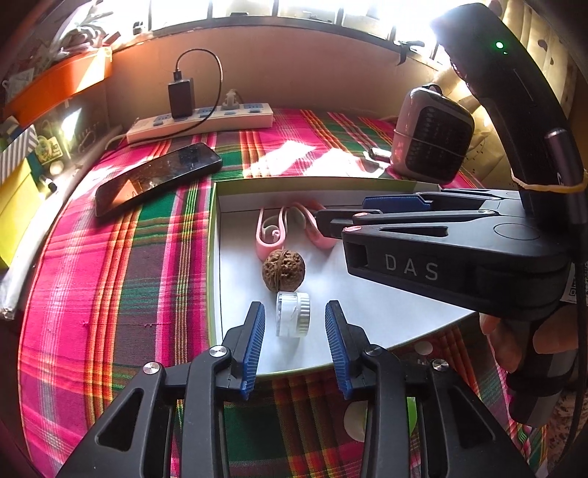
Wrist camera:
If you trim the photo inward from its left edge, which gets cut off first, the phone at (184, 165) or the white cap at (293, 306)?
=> The phone.
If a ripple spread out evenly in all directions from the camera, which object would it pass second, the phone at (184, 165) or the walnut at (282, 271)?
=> The phone.
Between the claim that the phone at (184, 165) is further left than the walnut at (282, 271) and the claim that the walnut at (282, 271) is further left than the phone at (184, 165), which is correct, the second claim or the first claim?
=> The first claim.
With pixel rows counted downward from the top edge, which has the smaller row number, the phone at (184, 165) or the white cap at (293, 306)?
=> The phone.
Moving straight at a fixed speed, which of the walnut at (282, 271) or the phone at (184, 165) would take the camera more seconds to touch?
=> The phone.
